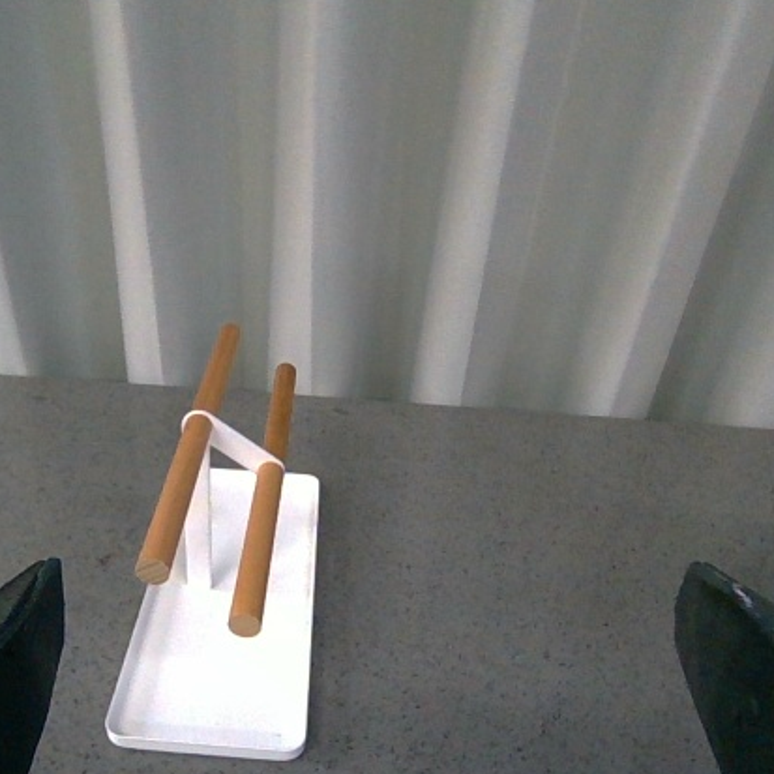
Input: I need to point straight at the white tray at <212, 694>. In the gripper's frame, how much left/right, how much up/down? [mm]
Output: Left by 55 mm; down by 264 mm
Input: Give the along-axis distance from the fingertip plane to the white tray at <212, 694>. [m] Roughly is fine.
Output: 0.21 m
